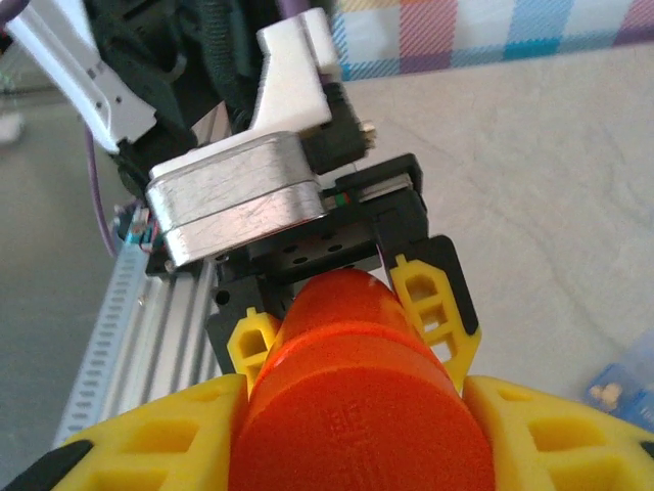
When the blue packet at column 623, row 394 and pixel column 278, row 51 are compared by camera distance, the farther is the blue packet at column 623, row 394.
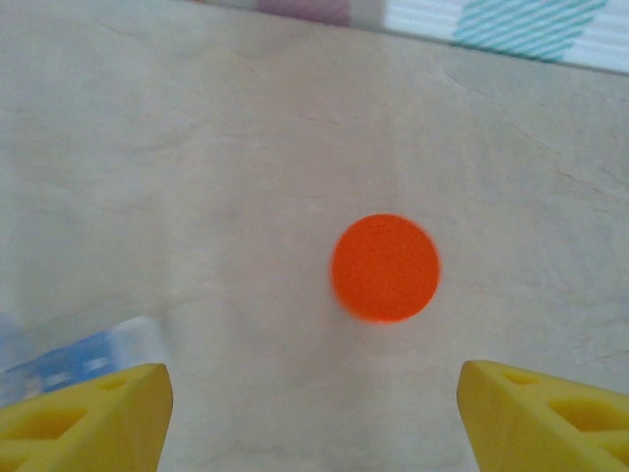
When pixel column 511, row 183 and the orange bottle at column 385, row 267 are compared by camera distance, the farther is pixel column 511, row 183.
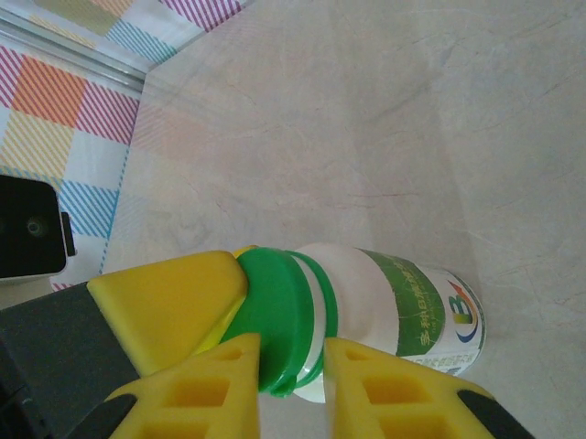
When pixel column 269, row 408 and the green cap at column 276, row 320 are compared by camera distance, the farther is pixel column 269, row 408.
